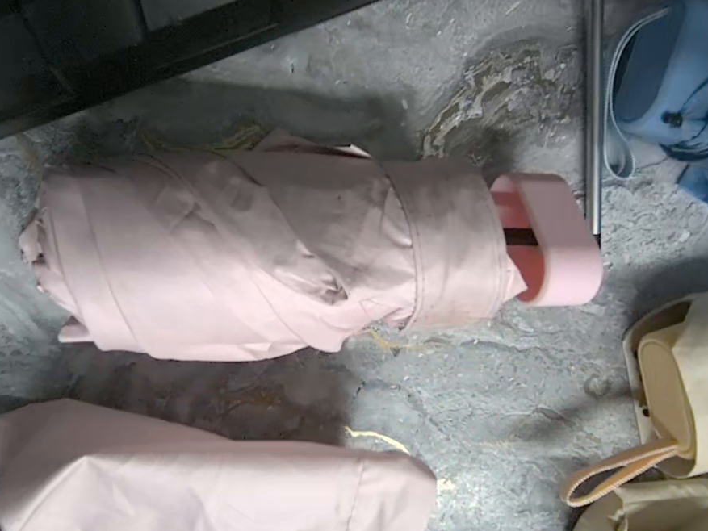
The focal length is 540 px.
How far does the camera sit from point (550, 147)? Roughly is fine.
26 cm.
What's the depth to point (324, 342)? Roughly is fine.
18 cm.
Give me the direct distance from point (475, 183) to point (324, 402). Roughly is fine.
11 cm.
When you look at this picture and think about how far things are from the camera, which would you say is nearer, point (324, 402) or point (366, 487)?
Point (366, 487).
